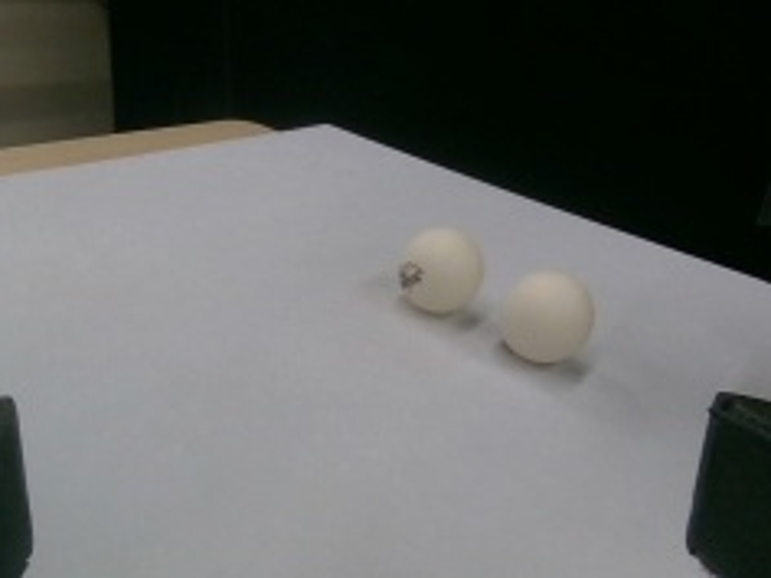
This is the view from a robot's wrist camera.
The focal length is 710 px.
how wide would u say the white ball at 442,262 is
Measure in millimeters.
37 millimeters
